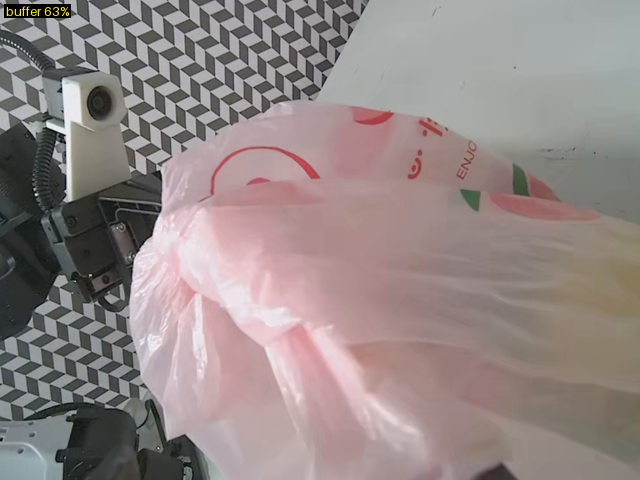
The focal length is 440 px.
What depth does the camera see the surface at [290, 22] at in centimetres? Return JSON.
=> {"answer_cm": 78.9}
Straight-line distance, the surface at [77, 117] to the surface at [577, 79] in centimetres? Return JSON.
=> {"answer_cm": 35.9}
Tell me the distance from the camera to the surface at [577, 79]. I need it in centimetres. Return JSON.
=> {"answer_cm": 34.0}
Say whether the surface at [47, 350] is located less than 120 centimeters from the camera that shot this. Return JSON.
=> {"answer": true}
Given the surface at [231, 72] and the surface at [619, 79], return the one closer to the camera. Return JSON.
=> {"answer": "surface at [619, 79]"}
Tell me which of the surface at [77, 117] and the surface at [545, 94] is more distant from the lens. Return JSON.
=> {"answer": "surface at [545, 94]"}
